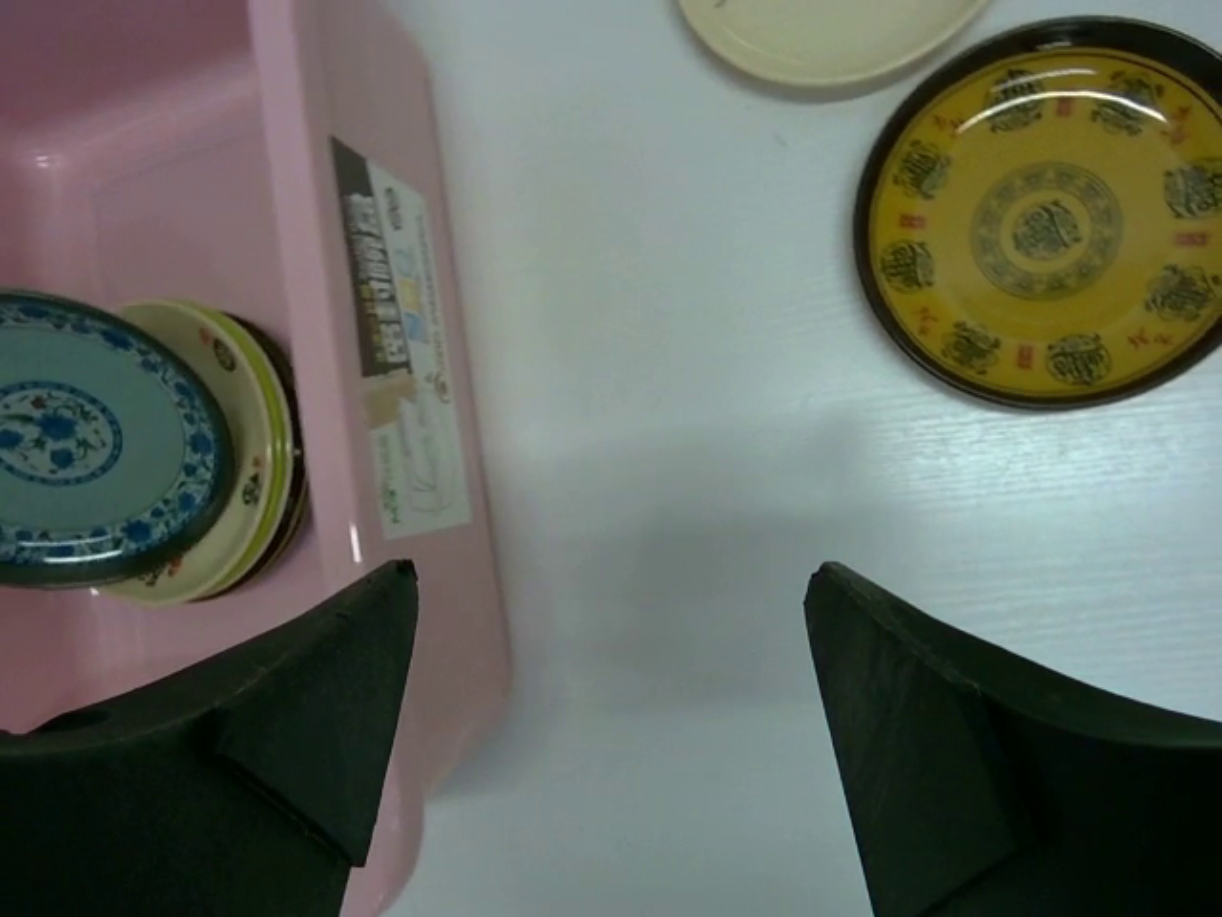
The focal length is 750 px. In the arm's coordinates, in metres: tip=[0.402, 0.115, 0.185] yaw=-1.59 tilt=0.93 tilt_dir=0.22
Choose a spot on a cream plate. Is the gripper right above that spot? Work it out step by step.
Cream plate: pixel (831, 35)
Spot straight below the gripper: (746, 531)
Error right in the picture ≈ 0.041 m
Error up in the picture ≈ 0.208 m
Picture right, in the arm's axes = (cos(yaw), sin(yaw)) = (cos(-1.59), sin(-1.59)) = (-0.019, -1.000)
Picture up, in the arm's axes = (-sin(yaw), cos(yaw)) = (1.000, -0.019)
Move = error right * picture right + error up * picture up = 0.041 * (-0.019, -1.000) + 0.208 * (1.000, -0.019) = (0.207, -0.045) m
New position = tip + move = (0.402, 0.115) + (0.207, -0.045) = (0.609, 0.070) m
Length of the move = sqrt(0.207^2 + (-0.045)^2) = 0.212 m
Lined up (within 0.02 m)? 0.212 >= 0.02, so no
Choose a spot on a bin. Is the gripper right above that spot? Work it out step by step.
Bin: pixel (316, 115)
Spot straight below the gripper: (746, 531)
Error right in the picture ≈ -0.114 m
Error up in the picture ≈ 0.137 m
Picture right, in the arm's axes = (cos(yaw), sin(yaw)) = (cos(-1.59), sin(-1.59)) = (-0.019, -1.000)
Picture up, in the arm's axes = (-sin(yaw), cos(yaw)) = (1.000, -0.019)
Move = error right * picture right + error up * picture up = -0.114 * (-0.019, -1.000) + 0.137 * (1.000, -0.019) = (0.139, 0.111) m
New position = tip + move = (0.402, 0.115) + (0.139, 0.111) = (0.541, 0.226) m
Length of the move = sqrt(0.139^2 + 0.111^2) = 0.178 m
Lined up (within 0.02 m)? 0.178 >= 0.02, so no
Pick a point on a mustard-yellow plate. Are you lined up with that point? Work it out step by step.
Mustard-yellow plate: pixel (1047, 211)
Spot straight below the gripper: (746, 531)
Error right in the picture ≈ 0.122 m
Error up in the picture ≈ 0.126 m
Picture right, in the arm's axes = (cos(yaw), sin(yaw)) = (cos(-1.59), sin(-1.59)) = (-0.019, -1.000)
Picture up, in the arm's axes = (-sin(yaw), cos(yaw)) = (1.000, -0.019)
Move = error right * picture right + error up * picture up = 0.122 * (-0.019, -1.000) + 0.126 * (1.000, -0.019) = (0.124, -0.124) m
New position = tip + move = (0.402, 0.115) + (0.124, -0.124) = (0.526, -0.009) m
Length of the move = sqrt(0.124^2 + (-0.124)^2) = 0.175 m
Lined up (within 0.02 m)? 0.175 >= 0.02, so no
